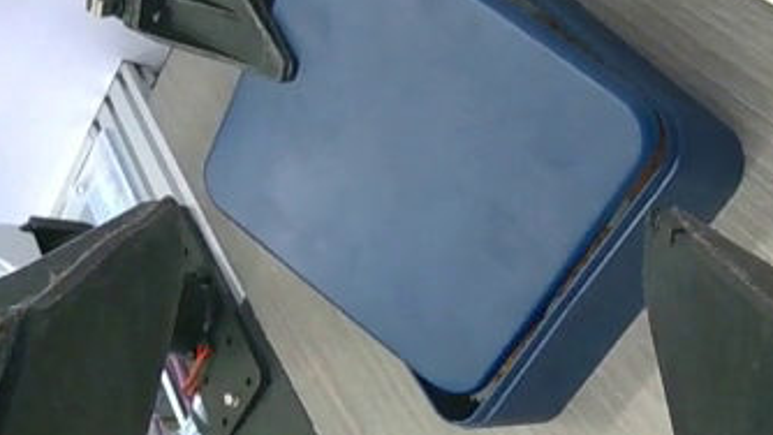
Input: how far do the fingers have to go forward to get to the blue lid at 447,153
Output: about 15.8 centimetres
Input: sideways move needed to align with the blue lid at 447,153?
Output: right by 1.3 centimetres
